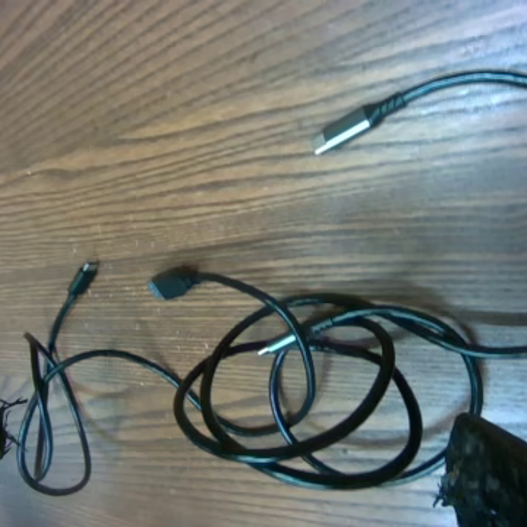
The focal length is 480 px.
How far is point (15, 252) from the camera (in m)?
0.367
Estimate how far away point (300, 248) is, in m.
0.241
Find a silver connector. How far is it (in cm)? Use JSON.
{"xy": [354, 123], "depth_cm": 20.7}
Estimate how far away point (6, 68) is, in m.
0.322
